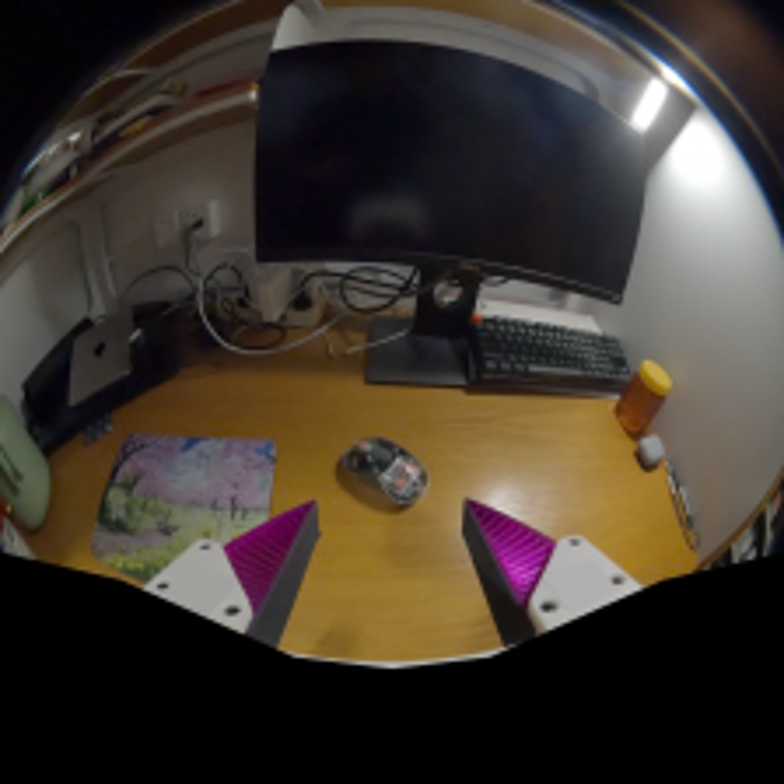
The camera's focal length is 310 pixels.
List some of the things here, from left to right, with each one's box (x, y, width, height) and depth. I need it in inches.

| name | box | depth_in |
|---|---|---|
| floral mouse pad | [91, 434, 185, 150] | 10.9 |
| white power outlet | [154, 210, 24, 38] | 18.2 |
| white power outlet | [178, 200, 42, 38] | 18.5 |
| black computer mouse | [340, 438, 87, 66] | 12.7 |
| black keyboard | [469, 318, 161, 78] | 17.9 |
| orange pill bottle | [616, 360, 56, 78] | 14.5 |

